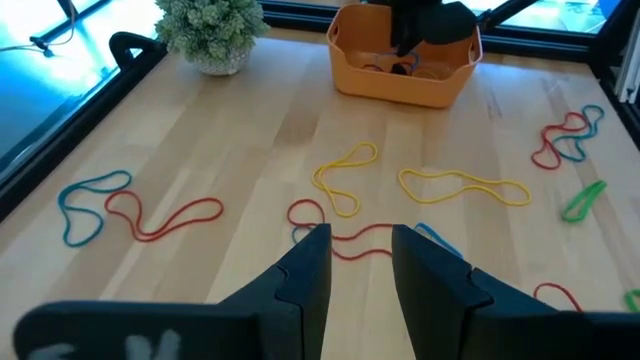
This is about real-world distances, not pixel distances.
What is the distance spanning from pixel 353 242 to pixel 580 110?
409 millimetres

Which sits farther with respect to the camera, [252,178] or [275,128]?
[275,128]

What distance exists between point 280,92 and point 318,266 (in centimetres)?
44.0

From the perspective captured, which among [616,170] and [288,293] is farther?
[616,170]

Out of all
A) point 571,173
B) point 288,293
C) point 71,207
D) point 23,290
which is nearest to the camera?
point 288,293

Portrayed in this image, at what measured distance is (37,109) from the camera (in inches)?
70.18

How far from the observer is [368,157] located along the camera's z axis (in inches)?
15.79

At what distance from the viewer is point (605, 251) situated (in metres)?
0.323

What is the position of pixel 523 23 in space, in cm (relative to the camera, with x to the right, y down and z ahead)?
(36.9, -29.4, 58.9)

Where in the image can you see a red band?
(349, 238)

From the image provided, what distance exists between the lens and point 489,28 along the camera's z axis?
53.7 cm

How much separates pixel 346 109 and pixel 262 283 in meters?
0.415

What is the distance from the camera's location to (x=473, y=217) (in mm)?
347

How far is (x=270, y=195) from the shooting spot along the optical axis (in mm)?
361

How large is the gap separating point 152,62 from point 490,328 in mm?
596

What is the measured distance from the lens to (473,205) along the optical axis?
357 mm

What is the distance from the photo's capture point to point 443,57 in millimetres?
516

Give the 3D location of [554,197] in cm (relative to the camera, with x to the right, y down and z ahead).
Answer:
(26.4, 1.6, 36.6)
